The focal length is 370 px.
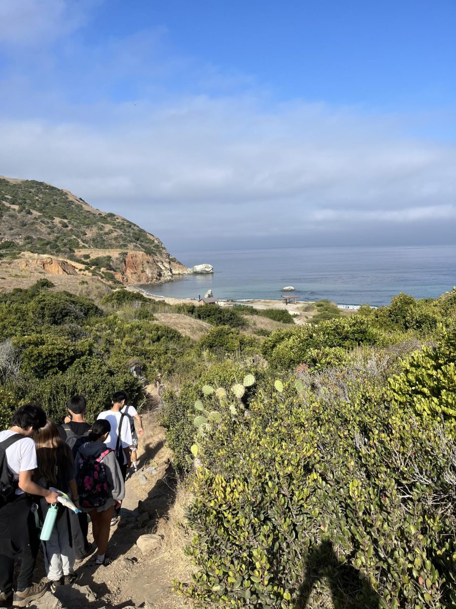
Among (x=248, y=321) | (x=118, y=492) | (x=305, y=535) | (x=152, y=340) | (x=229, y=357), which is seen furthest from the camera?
(x=248, y=321)

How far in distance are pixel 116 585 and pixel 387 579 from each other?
9.29ft

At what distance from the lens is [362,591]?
231 cm

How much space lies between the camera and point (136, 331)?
16672 mm

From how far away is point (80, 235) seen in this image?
230 feet

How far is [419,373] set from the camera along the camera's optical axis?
4.55 metres

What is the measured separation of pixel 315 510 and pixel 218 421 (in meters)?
2.63

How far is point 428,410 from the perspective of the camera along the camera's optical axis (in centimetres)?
379

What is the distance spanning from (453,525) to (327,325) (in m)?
7.63

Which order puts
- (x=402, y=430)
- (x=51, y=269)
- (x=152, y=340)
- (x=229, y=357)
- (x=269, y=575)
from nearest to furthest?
1. (x=269, y=575)
2. (x=402, y=430)
3. (x=229, y=357)
4. (x=152, y=340)
5. (x=51, y=269)

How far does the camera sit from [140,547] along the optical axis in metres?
4.30

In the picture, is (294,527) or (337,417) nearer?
(294,527)

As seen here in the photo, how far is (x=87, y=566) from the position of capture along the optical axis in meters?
3.99

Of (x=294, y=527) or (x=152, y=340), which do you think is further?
(x=152, y=340)

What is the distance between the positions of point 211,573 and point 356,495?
111 cm

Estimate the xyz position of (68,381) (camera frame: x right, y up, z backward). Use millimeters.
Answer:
(-3459, -1666, -7926)

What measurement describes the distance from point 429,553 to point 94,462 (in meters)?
3.16

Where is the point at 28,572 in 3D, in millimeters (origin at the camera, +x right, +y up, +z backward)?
(-1762, -2356, -3219)

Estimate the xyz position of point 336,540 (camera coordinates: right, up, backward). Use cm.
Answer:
(74, -160, -248)

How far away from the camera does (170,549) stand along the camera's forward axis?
416cm

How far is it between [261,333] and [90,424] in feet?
61.7

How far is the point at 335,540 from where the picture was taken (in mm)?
2494
